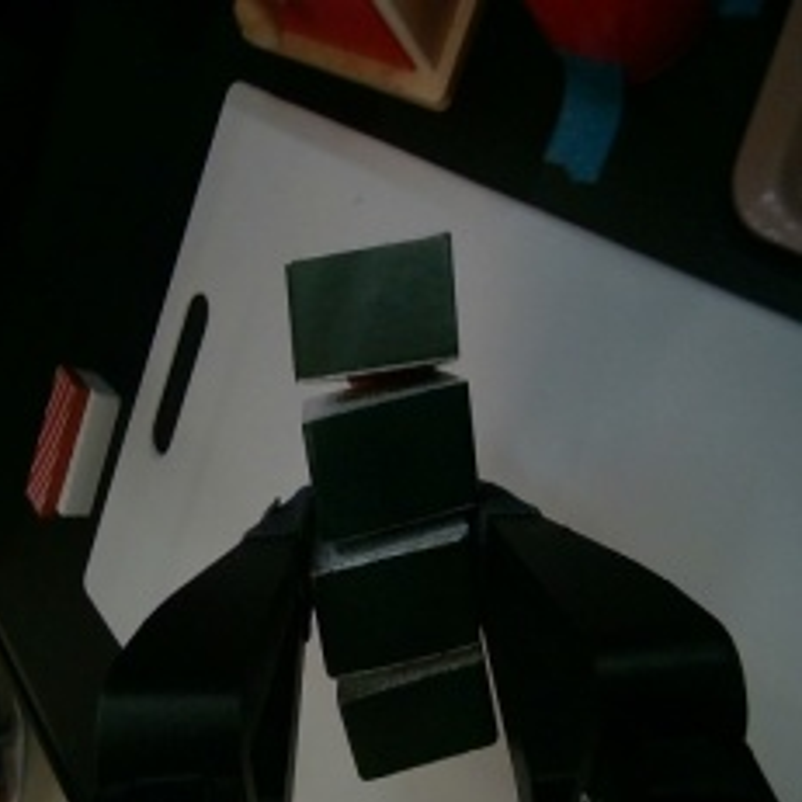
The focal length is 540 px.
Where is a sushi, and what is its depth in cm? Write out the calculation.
Position in the image: (387, 453)
Edge pixels: (309, 479), (471, 439)
Size in pixels = √((471 - 309)² + (479 - 439)²) = 167 px
Physical size ≈ 3.3 cm
Distance from the camera = focal length · physical size / size in pixels = 540 · 3.3 / 167 = 10.7 cm
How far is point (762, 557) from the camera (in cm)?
18.0
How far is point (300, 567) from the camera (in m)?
0.11
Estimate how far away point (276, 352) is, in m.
0.30
